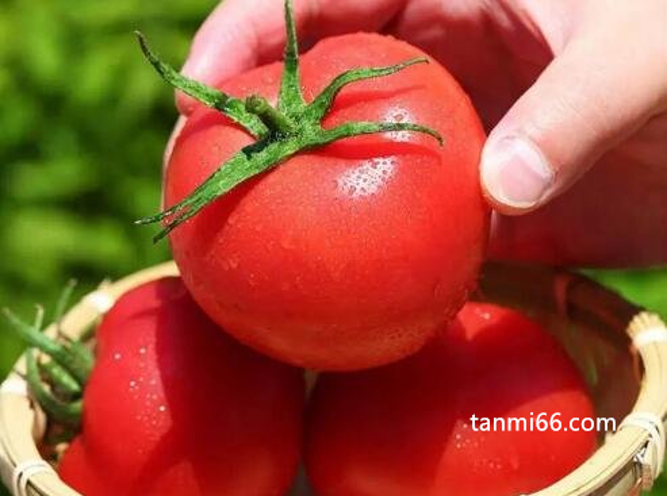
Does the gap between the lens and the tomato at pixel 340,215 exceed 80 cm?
No.
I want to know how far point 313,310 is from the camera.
About 46.0 cm.
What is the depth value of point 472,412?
About 51.6 cm.
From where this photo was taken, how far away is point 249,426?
About 50.9 cm.
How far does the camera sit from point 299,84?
About 47.6 cm.
